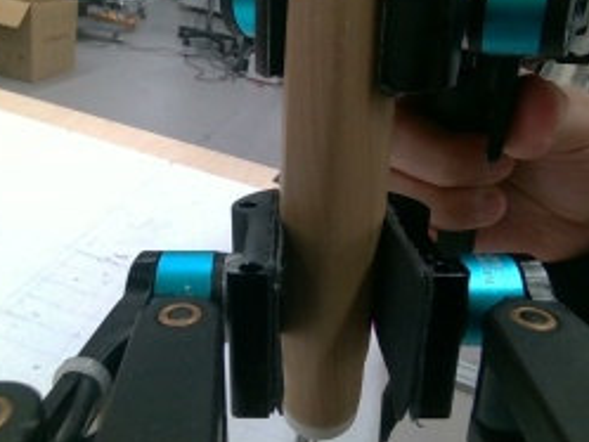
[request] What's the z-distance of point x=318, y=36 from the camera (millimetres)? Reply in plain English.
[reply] Along the camera's viewing axis, point x=318, y=36 is 71 mm out.
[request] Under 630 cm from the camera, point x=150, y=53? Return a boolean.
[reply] true
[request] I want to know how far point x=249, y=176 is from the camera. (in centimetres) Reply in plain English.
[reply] Measured from the camera, point x=249, y=176 is 58.8 cm away.
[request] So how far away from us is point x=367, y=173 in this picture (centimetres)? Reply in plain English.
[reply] Point x=367, y=173 has a depth from the camera of 8.2 cm.
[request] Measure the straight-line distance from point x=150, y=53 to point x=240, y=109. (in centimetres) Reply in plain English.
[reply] The distance from point x=150, y=53 to point x=240, y=109 is 102.0 cm.
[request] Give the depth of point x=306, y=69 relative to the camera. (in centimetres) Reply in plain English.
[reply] Point x=306, y=69 has a depth from the camera of 7.4 cm.
